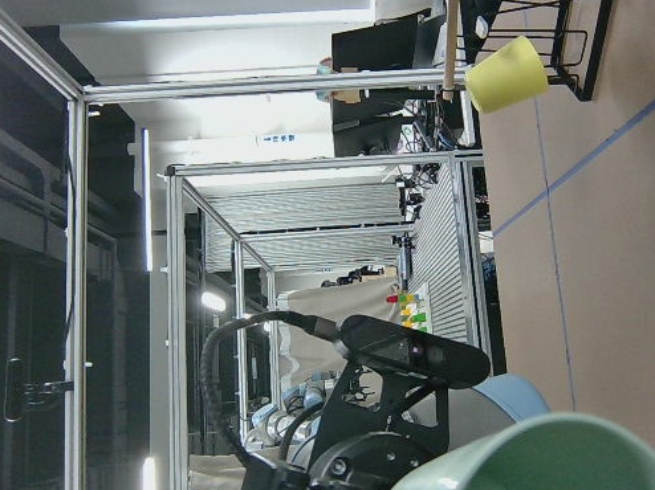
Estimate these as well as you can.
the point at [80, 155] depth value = 1394 millimetres.
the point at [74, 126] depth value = 1394 millimetres.
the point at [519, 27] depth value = 1046 millimetres.
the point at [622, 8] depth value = 663 millimetres.
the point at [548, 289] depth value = 994 millimetres.
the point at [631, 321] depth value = 700 millimetres.
